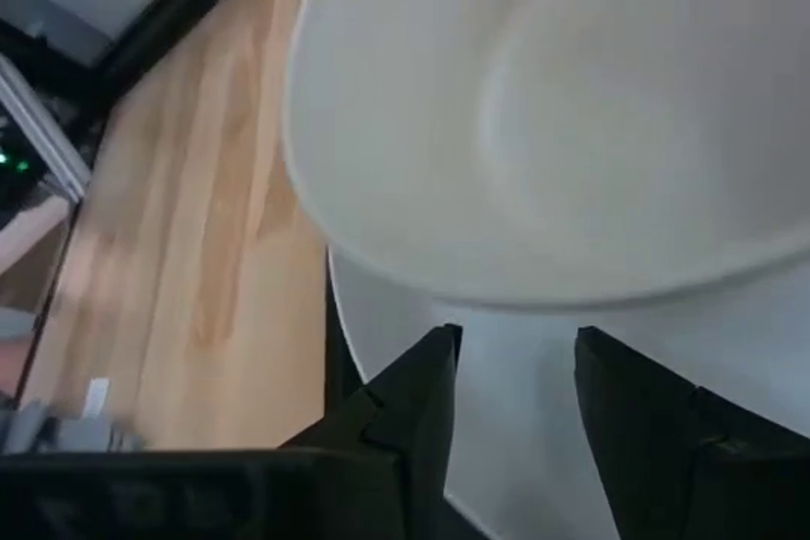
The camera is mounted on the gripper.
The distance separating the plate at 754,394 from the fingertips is 4.8 centimeters.
